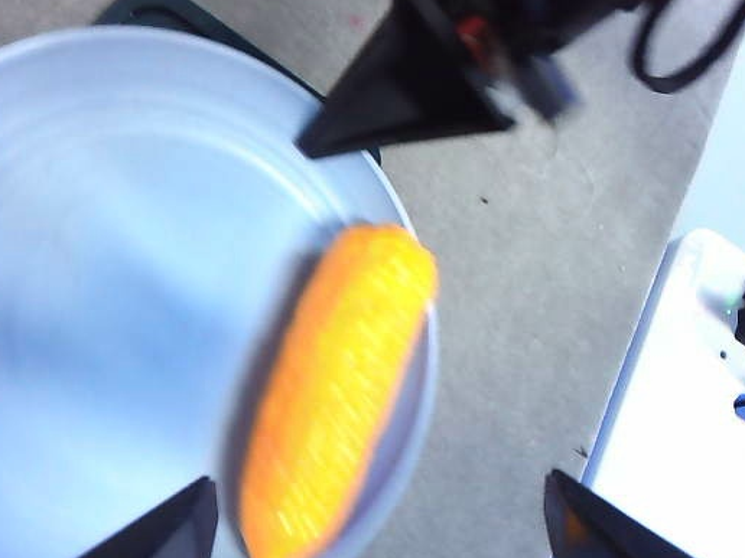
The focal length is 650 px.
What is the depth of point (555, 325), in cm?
40.6
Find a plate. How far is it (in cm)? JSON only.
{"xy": [85, 319], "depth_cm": 23.2}
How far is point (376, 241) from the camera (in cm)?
26.7
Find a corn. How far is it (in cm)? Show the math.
Pixel: (337, 392)
Edges: (268, 378), (386, 424)
Span in pixels = √((386 - 268)² + (424 - 378)²) = 127 px
Real span ≈ 5.3 cm
Depth = focal length × real span / span in pixels = 650 × 5.3 / 127 = 27.1 cm
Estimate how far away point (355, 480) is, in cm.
26.4
